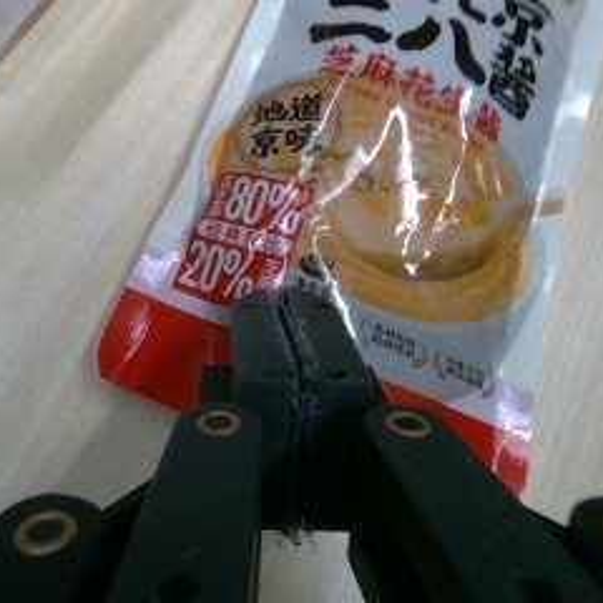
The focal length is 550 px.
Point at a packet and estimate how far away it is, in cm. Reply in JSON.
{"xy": [370, 194], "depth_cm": 12.0}
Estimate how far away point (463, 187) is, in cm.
12.4
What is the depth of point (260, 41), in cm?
13.5
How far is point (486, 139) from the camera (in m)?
0.127
